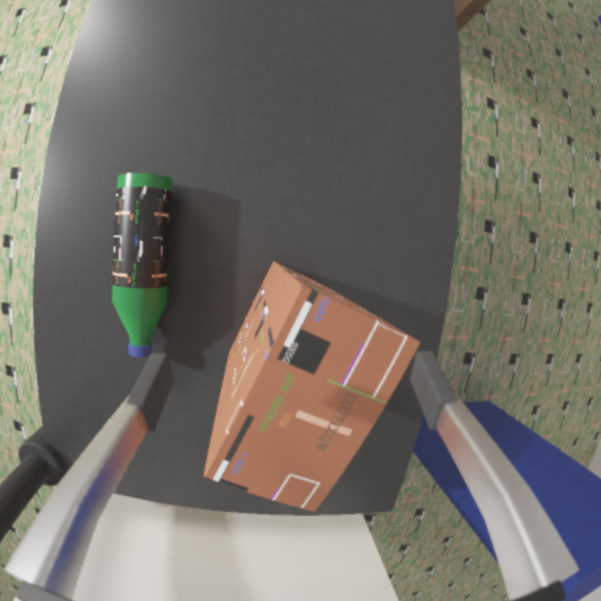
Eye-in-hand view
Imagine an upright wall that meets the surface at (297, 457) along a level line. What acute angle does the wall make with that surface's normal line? About 0°.
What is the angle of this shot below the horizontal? About 78°.
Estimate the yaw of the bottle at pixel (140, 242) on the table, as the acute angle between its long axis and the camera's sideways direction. About 86°.
